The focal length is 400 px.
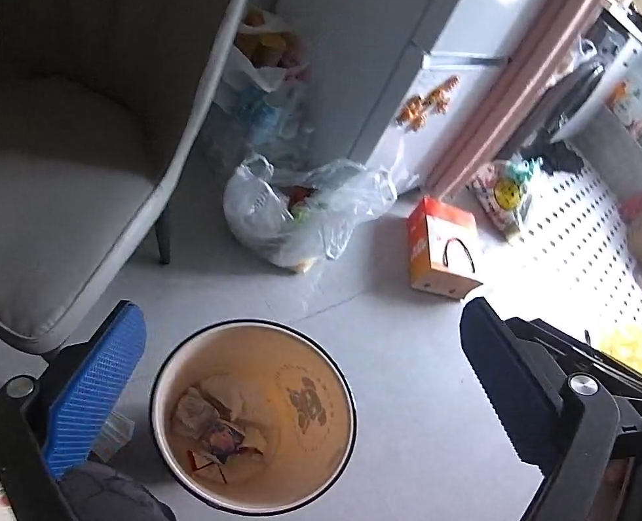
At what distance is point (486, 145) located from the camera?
1165 millimetres

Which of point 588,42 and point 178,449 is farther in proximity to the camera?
point 588,42

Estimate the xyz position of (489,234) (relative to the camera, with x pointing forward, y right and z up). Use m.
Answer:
(1.407, 0.627, 0.078)

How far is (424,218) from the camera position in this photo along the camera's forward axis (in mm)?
1180

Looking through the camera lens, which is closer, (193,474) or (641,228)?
(193,474)

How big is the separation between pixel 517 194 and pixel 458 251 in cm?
46.9

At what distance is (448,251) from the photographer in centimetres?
112.7

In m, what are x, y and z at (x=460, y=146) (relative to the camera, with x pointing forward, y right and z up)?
(1.197, 0.449, 0.351)

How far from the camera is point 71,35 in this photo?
488mm

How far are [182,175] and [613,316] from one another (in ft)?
6.029

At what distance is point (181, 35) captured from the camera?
0.425m

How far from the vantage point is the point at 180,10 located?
1.355 ft

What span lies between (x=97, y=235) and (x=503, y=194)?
1.375 metres

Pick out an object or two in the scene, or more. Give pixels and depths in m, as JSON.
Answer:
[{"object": "wrappers", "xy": [212, 433], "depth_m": 0.604}, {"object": "round trash bin", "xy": [253, 417], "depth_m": 0.640}]

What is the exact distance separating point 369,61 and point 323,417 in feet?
2.449

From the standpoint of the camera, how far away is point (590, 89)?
4.586 feet

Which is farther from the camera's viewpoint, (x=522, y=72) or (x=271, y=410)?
(x=522, y=72)

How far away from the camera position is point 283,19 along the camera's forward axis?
995 mm
